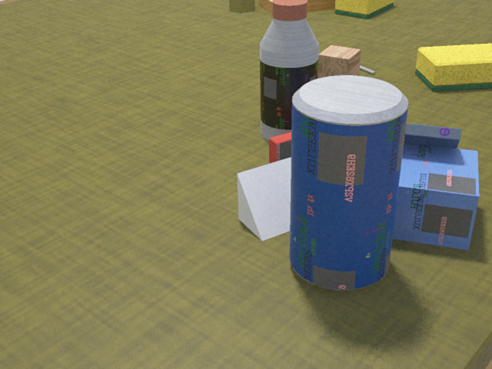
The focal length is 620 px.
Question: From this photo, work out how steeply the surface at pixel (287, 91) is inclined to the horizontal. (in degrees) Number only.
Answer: 90

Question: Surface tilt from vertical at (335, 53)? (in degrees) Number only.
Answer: 88

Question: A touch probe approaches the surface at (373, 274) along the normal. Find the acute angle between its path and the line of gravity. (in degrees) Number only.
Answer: 90

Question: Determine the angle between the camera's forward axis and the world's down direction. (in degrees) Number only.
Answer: 60

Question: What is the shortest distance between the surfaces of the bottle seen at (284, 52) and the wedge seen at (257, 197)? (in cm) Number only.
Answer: 9.9

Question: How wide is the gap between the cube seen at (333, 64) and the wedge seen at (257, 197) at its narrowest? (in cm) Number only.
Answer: 24.0

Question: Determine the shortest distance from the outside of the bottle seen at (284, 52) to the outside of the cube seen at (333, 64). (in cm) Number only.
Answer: 9.7

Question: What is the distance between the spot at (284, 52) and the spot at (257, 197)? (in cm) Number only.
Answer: 14.8

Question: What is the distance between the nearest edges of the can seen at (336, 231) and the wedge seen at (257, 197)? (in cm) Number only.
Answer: 1.7

